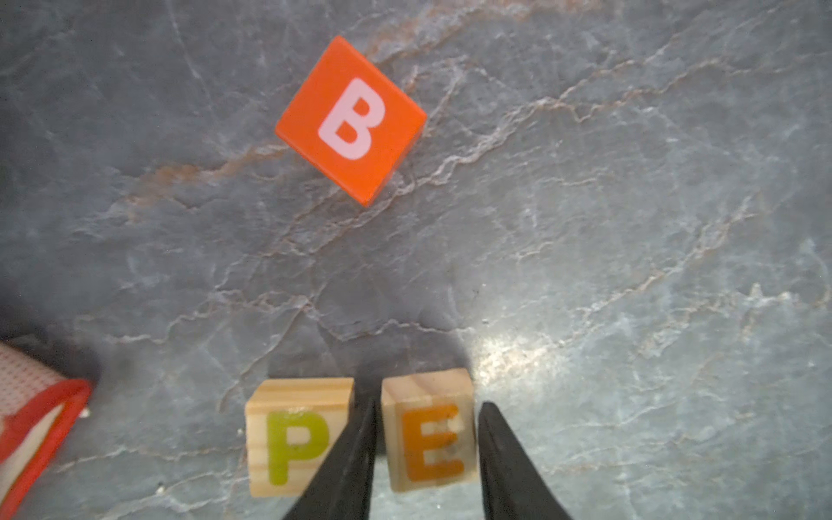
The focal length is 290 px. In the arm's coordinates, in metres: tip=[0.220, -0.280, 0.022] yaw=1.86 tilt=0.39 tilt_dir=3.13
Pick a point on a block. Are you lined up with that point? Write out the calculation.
Block: pixel (351, 123)
Spot straight below the gripper: (417, 421)
Offset right in the image ≈ -0.019 m
Offset up in the image ≈ 0.085 m
Image right, in the arm's axes = (cos(yaw), sin(yaw)) = (cos(1.86), sin(1.86)) = (-0.285, 0.958)
Image up, in the arm's axes = (-sin(yaw), cos(yaw)) = (-0.958, -0.285)
Move = offset right × image right + offset up × image up = -0.019 × (-0.285, 0.958) + 0.085 × (-0.958, -0.285) = (-0.076, -0.042) m
New position = tip + move = (0.220, -0.280) + (-0.076, -0.042) = (0.144, -0.322) m
Distance to move = √((-0.076)² + (-0.042)²) = 0.087 m
Lined up (within 0.02 m)? 0.087 ≥ 0.02, so no
